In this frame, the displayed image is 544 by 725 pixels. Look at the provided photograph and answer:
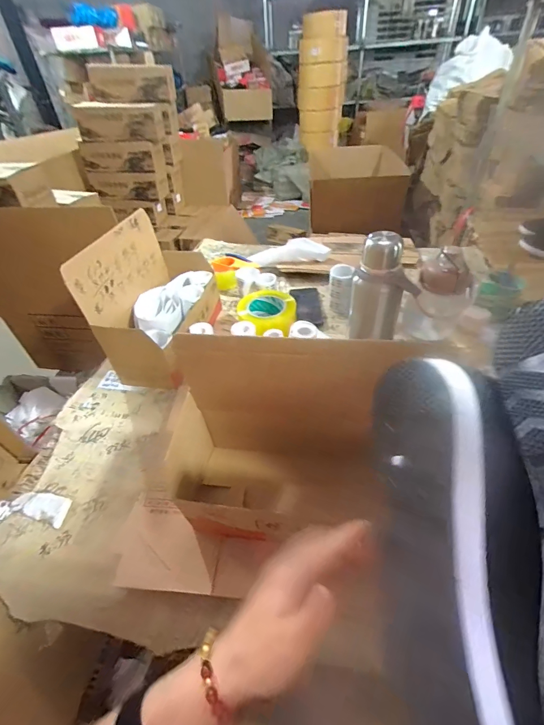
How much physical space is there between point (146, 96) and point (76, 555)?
1.784 meters

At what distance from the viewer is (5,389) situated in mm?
1031

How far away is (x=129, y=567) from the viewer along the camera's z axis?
441mm

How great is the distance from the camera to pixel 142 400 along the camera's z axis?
679mm

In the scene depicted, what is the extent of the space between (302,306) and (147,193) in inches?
41.92

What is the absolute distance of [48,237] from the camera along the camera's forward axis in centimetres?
113.7

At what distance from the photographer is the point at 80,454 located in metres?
0.586

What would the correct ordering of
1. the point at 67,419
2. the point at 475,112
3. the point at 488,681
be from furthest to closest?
the point at 475,112, the point at 67,419, the point at 488,681

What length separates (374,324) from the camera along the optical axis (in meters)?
0.678

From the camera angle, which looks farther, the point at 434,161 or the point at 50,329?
the point at 434,161

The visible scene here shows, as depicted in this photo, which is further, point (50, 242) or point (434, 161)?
point (434, 161)

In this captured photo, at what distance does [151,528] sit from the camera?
18.53 inches

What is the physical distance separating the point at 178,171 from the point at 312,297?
1180 millimetres

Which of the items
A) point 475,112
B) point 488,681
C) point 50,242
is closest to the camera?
point 488,681

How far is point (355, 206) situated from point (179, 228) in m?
1.192

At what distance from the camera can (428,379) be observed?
0.193 meters

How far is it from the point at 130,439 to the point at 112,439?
3.3cm

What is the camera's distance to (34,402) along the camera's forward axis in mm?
1077

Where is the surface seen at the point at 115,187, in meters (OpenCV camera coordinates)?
(-0.740, -0.825, 1.582)

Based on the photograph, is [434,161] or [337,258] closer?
[337,258]

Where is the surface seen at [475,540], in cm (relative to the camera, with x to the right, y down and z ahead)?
(10.2, 8.9, 16.7)

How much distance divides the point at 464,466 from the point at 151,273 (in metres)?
0.766

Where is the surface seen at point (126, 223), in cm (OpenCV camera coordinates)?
(-30.0, -28.8, 69.4)
